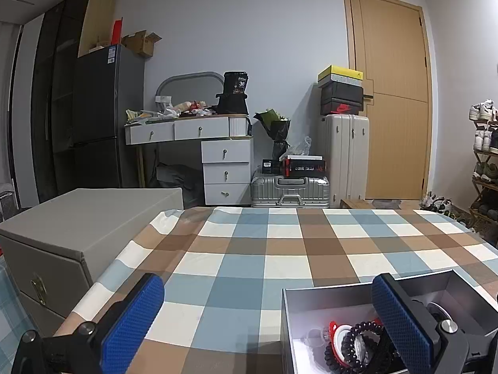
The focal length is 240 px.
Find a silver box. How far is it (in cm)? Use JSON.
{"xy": [270, 191], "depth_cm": 144.2}
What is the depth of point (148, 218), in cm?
43.2
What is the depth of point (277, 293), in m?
0.279
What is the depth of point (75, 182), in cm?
166.2
